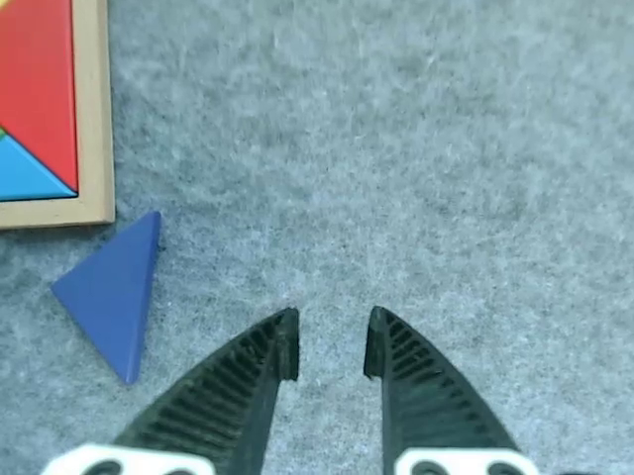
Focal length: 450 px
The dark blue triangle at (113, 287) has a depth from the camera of 16.4 centimeters.
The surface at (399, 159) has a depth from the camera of 18.1 centimeters.
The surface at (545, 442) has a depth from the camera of 17.7 centimeters.
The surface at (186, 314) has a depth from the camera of 17.4 centimeters.
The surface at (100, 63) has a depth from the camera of 16.9 centimeters.
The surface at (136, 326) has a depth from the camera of 16.4 centimeters.
